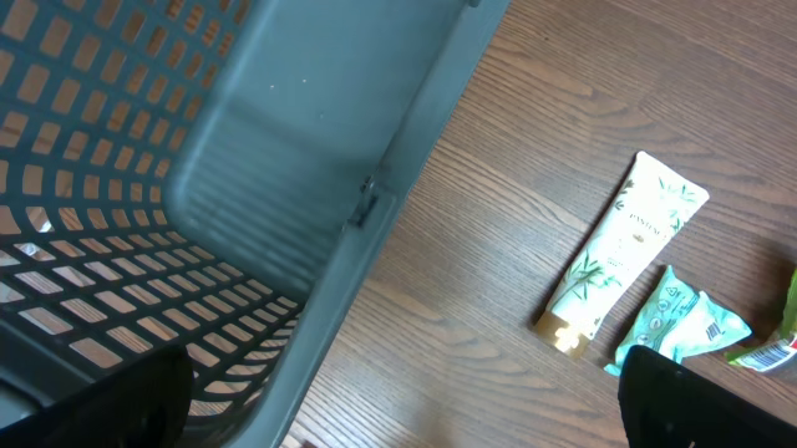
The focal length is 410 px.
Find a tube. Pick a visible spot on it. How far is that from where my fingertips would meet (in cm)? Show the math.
Where the fingertips would meet: at (396, 368), depth: about 9.5 cm
Tube: at (660, 199), depth: about 39.0 cm
Ahead = object depth - fingertip depth = 39.0 - 9.5 = 29.5 cm
Right of the fingertips: about 25.4 cm
Down from the fingertips: about -5.9 cm
Distance = sqrt(ahead^2 + right^2 + down^2) = sqrt(29.5^2 + 25.4^2 + (-5.9)^2) = 39.4 cm
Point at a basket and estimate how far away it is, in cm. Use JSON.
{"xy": [222, 123], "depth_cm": 46.4}
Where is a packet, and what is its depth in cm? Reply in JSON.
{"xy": [685, 325], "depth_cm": 36.6}
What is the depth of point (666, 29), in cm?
41.2
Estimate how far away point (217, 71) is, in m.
0.45
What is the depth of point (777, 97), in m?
0.40
